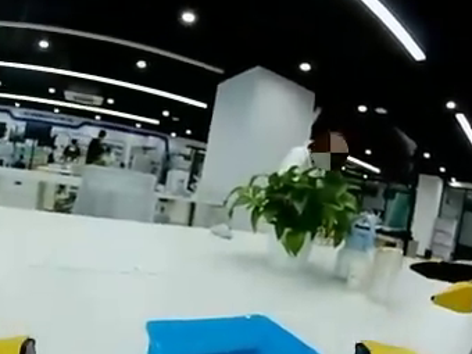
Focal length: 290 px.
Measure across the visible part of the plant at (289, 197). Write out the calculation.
Real size ≈ 22.6 cm
Edges: (284, 170), (301, 248)
Size in pixels = √((301 - 284)² + (248 - 170)²) = 80 px
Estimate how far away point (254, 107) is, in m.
3.139
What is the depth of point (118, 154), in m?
4.928
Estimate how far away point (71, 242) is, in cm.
71.5
